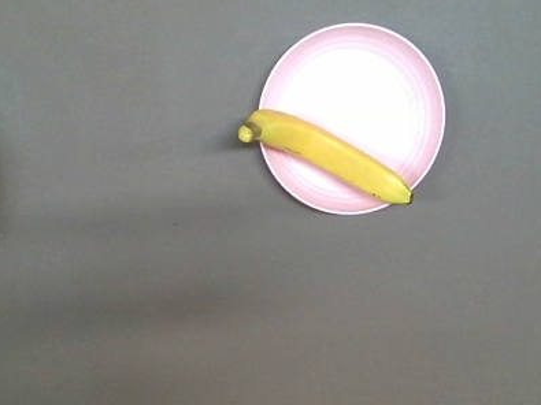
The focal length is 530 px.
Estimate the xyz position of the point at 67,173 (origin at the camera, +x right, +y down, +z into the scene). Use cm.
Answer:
(-23.2, -3.3, 60.7)

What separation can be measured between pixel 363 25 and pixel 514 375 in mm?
452

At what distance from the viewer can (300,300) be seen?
2.058 ft

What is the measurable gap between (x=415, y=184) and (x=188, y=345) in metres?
0.33

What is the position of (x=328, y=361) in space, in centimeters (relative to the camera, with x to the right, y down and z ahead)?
(7.1, 19.7, 63.9)

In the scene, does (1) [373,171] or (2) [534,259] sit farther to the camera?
(2) [534,259]

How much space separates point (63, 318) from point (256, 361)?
243 mm

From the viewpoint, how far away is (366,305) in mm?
627

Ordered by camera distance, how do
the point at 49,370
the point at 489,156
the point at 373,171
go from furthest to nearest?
the point at 49,370 > the point at 489,156 > the point at 373,171

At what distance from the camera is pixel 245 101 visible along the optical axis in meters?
0.59

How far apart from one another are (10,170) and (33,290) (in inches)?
5.73

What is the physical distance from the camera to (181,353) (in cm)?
63.9

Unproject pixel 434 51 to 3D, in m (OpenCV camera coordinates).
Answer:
(0.175, -0.160, 0.584)

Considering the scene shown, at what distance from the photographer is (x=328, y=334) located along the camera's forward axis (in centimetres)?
63.3

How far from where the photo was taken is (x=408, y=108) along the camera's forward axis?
0.58 meters

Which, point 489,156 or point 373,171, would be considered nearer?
point 373,171

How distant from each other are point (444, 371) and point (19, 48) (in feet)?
2.02

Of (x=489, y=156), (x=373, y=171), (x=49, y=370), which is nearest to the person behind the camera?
(x=373, y=171)

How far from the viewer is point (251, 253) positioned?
2.032ft

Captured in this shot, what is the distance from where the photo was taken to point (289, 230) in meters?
0.61

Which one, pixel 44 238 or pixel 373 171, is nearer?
pixel 373 171

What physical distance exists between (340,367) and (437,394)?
128 mm

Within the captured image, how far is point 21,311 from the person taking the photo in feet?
2.08
